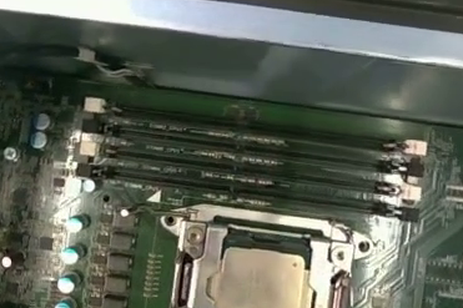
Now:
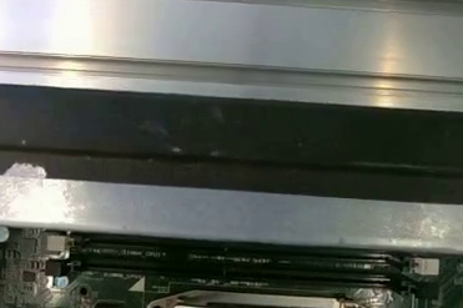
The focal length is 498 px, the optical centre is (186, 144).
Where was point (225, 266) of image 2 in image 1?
[233, 184]
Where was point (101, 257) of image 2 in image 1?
[125, 168]
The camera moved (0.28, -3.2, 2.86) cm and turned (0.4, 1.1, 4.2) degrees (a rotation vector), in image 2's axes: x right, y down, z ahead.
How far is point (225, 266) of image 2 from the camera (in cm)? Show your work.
Match in image 1: (233, 184)
Lens distortion: small
Corrected for the turn = (233, 184) rotated by (-0.4, -1.1, -4.2) degrees = (226, 184)
Parallax in y = 184 - 266 = -82 px
Pixels from centre = 184 - 144 = 40 px
Depth = (focal length × move down - pixels from centre × move ahead) / parallax = (498 × (-3.2) - 40 × 2.86) / (-82) = (-1593.6 - 114.4) / (-82) = -1708 / (-82) = 20.8 cm
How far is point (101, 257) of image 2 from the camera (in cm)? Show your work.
Match in image 1: (125, 168)
Lens distortion: small
Corrected for the turn = (125, 168) rotated by (-0.4, -1.1, -4.2) degrees = (117, 176)
Parallax in y = 176 - 257 = -81 px
Pixels from centre = 176 - 144 = 32 px
Depth = (focal length × move down - pixels from centre × move ahead) / parallax = (498 × (-3.2) - 32 × 2.86) / (-81) = (-1593.6 - 91.52) / (-81) = -1685.12 / (-81) = 20.8 cm
